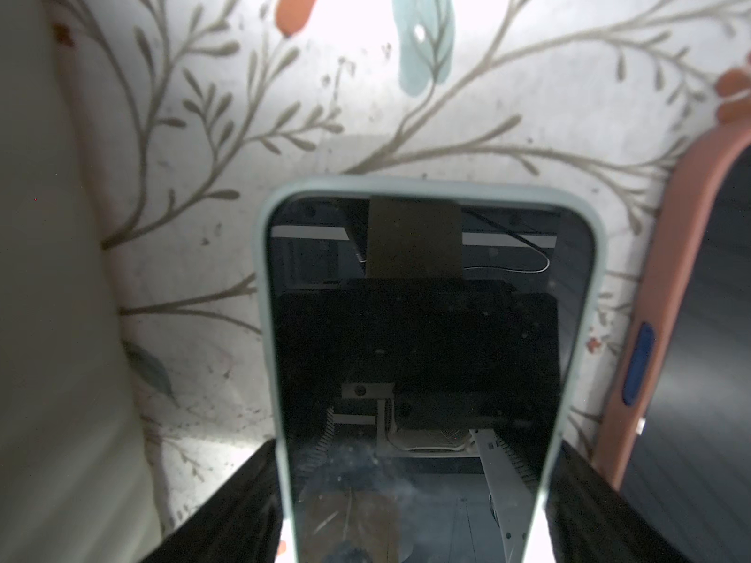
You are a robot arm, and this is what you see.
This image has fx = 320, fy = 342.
(1) Do you need to move left to be aligned with the phone seen at (749, 470)? Answer in JSON.
Solution: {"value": false}
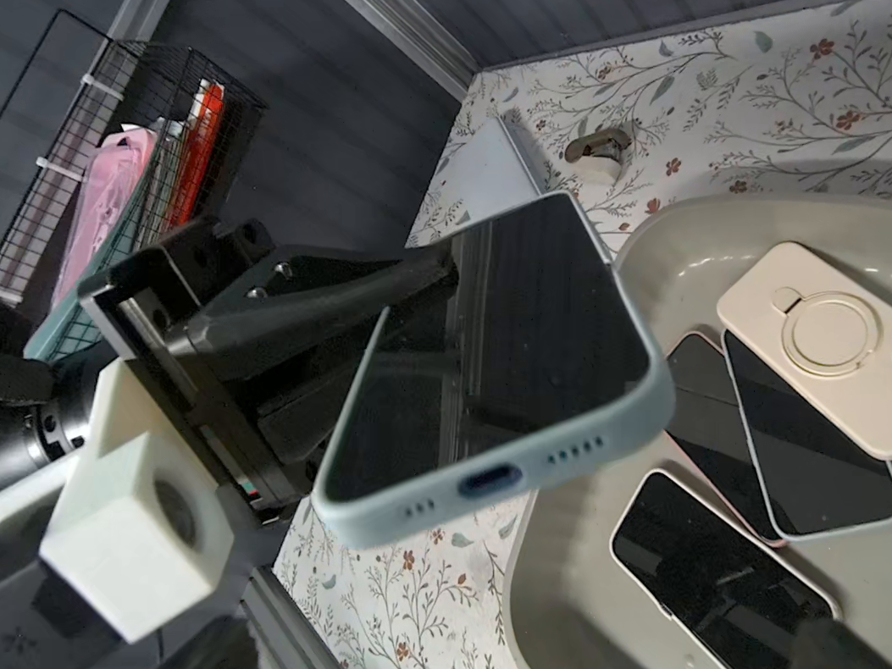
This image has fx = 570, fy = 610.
(2) Do you need to move left to be aligned with the pink-cased phone seen at (851, 352)? Answer in JSON.
Solution: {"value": false}
